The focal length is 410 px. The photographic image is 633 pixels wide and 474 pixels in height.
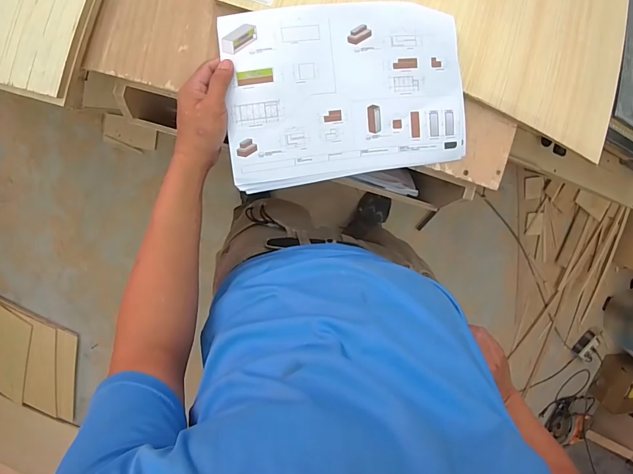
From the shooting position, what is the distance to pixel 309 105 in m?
0.471

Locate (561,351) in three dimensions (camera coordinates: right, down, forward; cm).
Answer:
(123.4, 61.6, 172.7)

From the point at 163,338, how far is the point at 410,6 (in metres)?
0.476

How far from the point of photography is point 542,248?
1543 mm

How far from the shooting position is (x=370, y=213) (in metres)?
1.352

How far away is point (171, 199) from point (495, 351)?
43.9 cm

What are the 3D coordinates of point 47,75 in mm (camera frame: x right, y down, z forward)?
(-332, -189, 388)

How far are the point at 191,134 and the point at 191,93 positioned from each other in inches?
2.04

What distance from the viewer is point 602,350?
1723 millimetres

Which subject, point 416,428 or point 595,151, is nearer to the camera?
point 416,428

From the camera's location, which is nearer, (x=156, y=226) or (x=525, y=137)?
(x=156, y=226)

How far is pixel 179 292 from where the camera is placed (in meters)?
0.413

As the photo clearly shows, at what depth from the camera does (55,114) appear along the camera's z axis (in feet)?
3.883

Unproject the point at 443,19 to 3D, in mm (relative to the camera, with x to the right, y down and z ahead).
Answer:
(164, -269, 437)

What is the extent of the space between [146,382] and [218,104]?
0.985ft

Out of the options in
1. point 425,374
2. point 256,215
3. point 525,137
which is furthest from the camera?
point 525,137

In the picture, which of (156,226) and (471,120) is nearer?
(156,226)

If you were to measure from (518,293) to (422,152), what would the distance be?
1.352 m

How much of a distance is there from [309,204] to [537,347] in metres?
1.284

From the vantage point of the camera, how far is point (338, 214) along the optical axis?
139.6cm

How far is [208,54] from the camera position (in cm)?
45.6

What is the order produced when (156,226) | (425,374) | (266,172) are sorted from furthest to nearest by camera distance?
1. (266,172)
2. (156,226)
3. (425,374)

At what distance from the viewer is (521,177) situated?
4.654 ft
